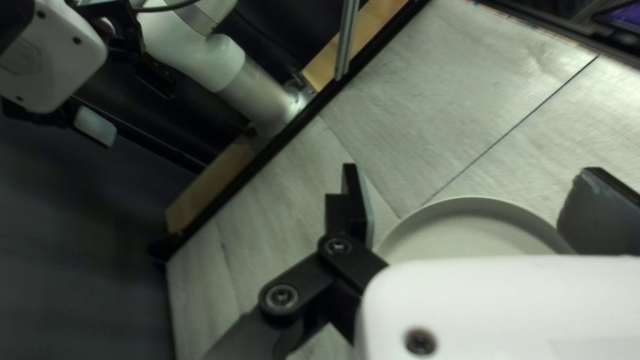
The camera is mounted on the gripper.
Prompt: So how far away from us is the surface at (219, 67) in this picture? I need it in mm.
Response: 613 millimetres.

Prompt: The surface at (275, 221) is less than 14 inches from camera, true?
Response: No.

